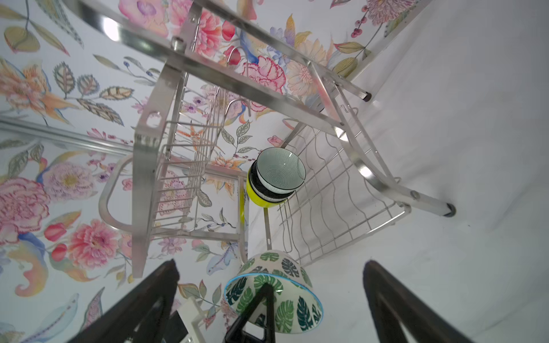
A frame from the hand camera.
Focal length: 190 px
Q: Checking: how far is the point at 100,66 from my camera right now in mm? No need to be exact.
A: 459
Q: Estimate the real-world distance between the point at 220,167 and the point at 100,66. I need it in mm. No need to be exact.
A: 489
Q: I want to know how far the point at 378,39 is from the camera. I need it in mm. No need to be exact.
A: 406
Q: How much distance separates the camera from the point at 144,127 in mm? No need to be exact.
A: 101
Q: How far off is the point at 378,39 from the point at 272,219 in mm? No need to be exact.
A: 511
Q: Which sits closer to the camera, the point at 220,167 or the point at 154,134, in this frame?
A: point at 154,134
